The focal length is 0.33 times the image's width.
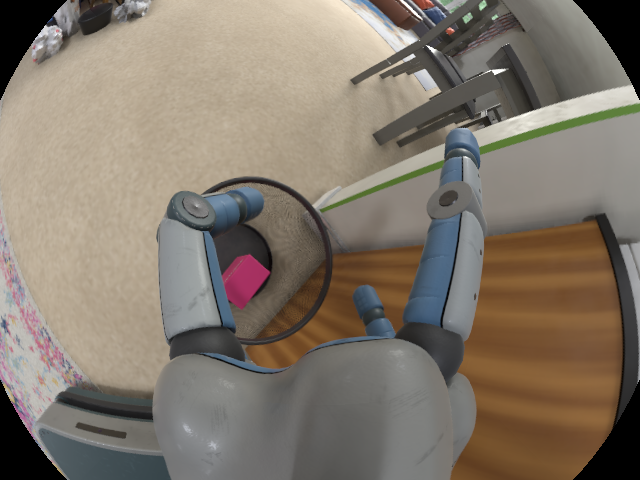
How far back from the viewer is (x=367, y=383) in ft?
0.08

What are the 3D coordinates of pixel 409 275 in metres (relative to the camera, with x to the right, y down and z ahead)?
(0.167, 0.066, 0.365)

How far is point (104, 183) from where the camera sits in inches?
13.65

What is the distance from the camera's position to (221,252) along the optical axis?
20.64 inches

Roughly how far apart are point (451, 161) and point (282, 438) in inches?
4.35

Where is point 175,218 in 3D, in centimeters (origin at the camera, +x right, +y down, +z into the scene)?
(-5.2, -0.8, 6.3)

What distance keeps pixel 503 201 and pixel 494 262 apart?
0.339 feet

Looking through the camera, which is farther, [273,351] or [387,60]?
[387,60]

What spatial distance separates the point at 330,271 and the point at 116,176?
0.63 m

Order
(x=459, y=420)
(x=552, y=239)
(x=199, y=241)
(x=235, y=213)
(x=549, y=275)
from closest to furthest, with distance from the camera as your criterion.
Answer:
(x=459, y=420) < (x=199, y=241) < (x=235, y=213) < (x=549, y=275) < (x=552, y=239)

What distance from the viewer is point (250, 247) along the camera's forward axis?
22.42 inches

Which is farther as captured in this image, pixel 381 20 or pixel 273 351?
pixel 381 20

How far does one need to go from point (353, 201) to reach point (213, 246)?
45.1cm

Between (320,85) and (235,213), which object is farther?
(320,85)

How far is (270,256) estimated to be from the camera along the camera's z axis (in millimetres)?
580

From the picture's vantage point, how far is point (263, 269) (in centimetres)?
42.3

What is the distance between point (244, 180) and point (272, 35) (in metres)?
1.03

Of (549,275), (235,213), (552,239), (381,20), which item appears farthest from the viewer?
(381,20)

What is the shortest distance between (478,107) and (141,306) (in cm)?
632.8

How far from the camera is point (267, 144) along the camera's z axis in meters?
0.63

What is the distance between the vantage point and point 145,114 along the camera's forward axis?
1.346 ft

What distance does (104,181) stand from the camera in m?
0.35

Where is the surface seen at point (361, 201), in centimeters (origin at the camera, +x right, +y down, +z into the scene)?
(9.6, -8.9, 47.7)
